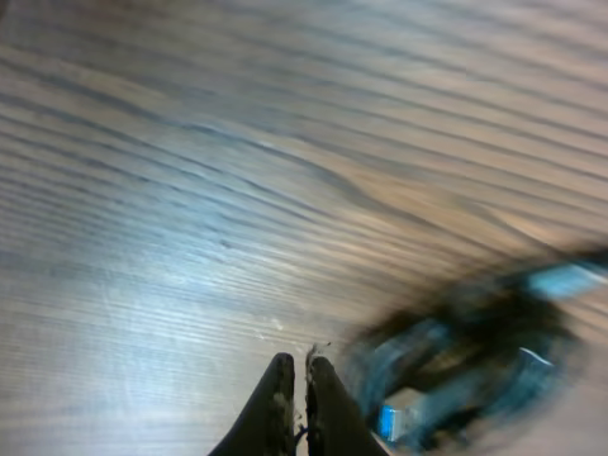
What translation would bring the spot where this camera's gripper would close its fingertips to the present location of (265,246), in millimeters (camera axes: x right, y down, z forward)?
(-14, -27, 58)

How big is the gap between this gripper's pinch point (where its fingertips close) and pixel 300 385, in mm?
124

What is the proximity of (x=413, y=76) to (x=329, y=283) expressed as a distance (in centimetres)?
8.5

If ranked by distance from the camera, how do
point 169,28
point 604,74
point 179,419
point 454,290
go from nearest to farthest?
point 169,28
point 604,74
point 454,290
point 179,419

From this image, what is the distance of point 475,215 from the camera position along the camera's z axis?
15.6 cm

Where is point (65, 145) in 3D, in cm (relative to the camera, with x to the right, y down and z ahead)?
(-7.0, -2.4, 12.1)

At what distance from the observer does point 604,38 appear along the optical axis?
0.120 meters

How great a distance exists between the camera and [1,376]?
0.180m

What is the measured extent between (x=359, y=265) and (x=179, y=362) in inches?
3.76

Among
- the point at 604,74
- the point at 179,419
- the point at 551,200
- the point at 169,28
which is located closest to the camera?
the point at 169,28

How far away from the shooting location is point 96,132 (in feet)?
0.392

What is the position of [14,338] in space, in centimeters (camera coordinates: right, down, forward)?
(-11.9, 4.5, 16.7)

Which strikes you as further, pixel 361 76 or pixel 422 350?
pixel 422 350

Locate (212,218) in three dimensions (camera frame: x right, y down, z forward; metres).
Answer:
(-0.032, -0.003, 0.143)

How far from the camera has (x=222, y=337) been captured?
0.597ft

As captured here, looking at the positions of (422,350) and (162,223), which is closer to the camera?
(162,223)

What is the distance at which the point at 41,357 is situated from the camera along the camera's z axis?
176 millimetres

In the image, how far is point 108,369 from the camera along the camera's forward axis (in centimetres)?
18.6

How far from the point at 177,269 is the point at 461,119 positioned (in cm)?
11.3

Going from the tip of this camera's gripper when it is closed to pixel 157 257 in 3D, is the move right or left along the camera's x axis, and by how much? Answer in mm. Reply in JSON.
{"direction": "left", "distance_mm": 53}

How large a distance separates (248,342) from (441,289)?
89 mm

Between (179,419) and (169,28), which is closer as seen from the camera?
(169,28)

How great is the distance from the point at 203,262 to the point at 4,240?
0.066 metres

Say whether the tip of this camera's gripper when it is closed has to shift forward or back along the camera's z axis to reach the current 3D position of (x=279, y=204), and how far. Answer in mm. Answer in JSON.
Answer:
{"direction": "forward", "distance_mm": 48}

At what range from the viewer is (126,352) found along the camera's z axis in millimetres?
180

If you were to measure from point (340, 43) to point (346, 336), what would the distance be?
0.129m

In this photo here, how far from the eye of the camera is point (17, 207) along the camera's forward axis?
131 mm
